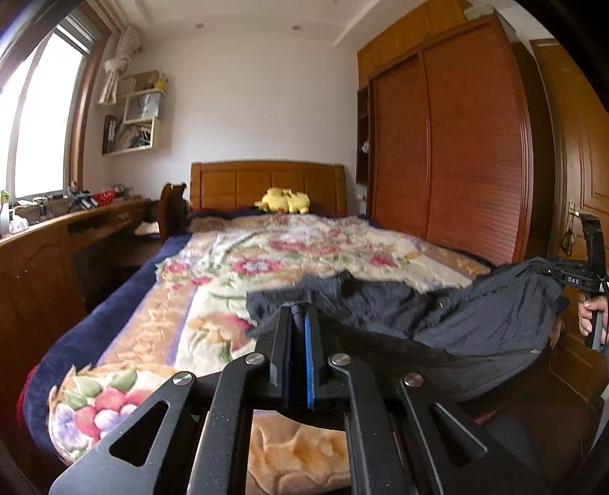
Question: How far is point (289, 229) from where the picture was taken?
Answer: ~5.2 feet

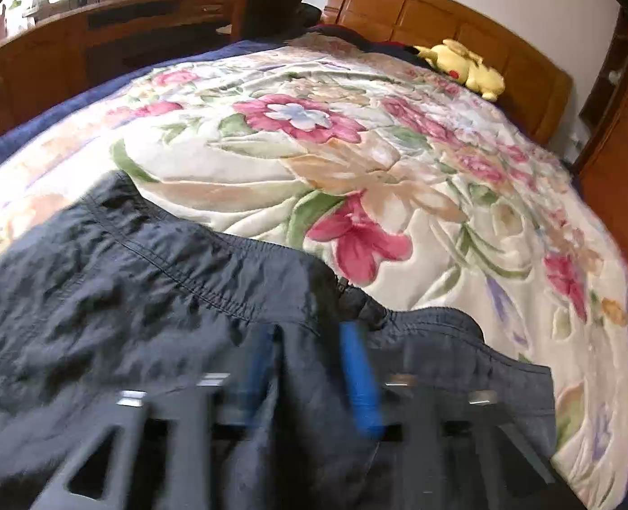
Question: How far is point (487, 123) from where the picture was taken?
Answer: ~2.6 feet

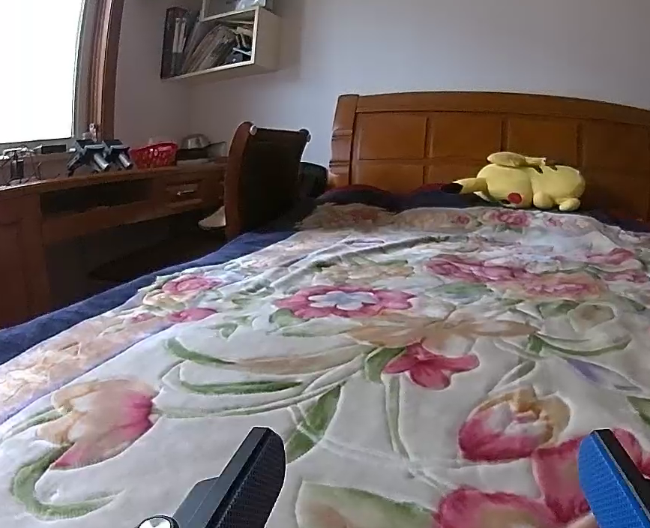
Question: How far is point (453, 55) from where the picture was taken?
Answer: ~5.7 feet

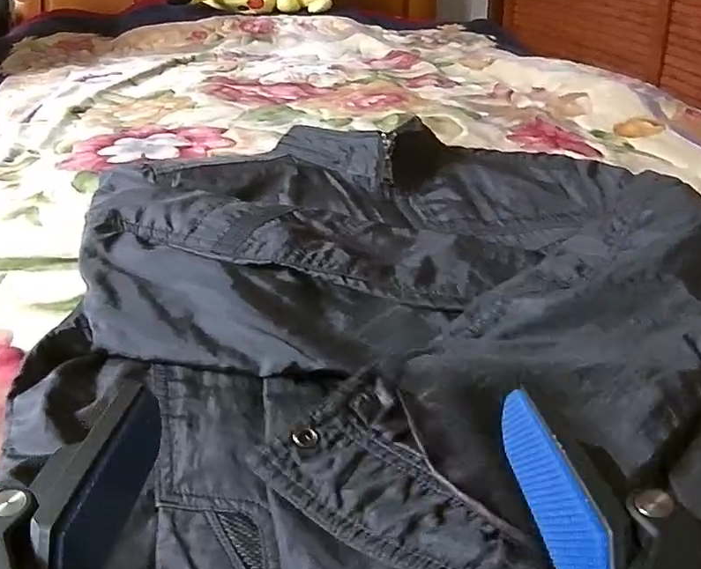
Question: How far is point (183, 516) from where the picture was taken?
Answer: ~0.7 feet

